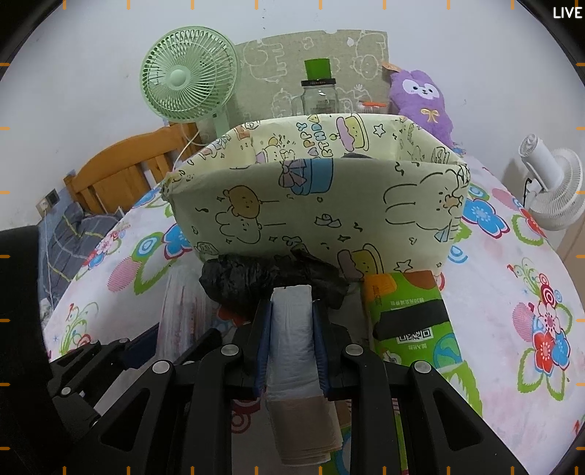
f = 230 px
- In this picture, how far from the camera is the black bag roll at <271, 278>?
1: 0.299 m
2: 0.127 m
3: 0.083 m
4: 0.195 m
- 2
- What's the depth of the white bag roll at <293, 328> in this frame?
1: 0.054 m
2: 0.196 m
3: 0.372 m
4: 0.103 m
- 4
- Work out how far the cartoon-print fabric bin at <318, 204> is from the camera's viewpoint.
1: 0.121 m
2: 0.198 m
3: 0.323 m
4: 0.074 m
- 1
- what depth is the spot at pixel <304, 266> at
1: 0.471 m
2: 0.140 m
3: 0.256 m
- 2
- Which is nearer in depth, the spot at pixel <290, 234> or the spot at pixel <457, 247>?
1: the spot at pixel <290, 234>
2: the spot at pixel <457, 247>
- 1
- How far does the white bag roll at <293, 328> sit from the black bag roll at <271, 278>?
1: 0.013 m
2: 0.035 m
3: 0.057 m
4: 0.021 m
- 2
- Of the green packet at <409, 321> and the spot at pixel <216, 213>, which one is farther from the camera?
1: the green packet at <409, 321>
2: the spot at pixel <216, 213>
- 2
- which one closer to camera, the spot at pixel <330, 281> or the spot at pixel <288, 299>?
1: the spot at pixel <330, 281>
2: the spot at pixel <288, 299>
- 2
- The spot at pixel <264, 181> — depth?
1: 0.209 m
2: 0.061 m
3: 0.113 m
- 3
